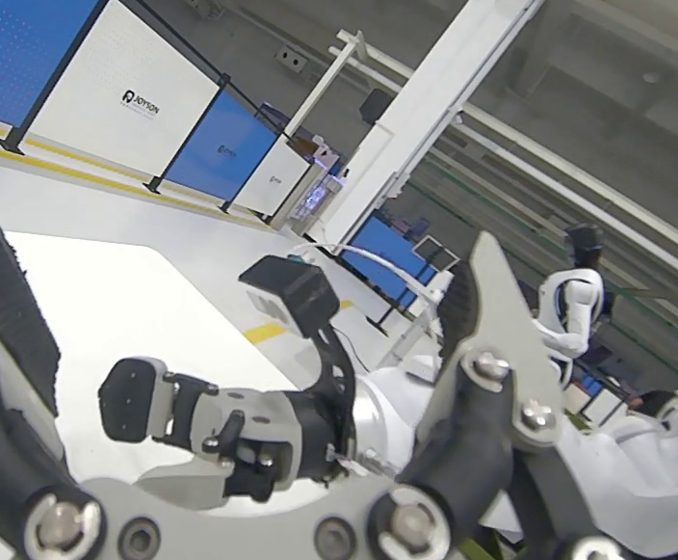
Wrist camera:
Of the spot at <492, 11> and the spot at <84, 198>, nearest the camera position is the spot at <84, 198>.
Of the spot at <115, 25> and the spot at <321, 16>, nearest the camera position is the spot at <115, 25>.
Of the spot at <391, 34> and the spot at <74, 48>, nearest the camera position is the spot at <74, 48>.
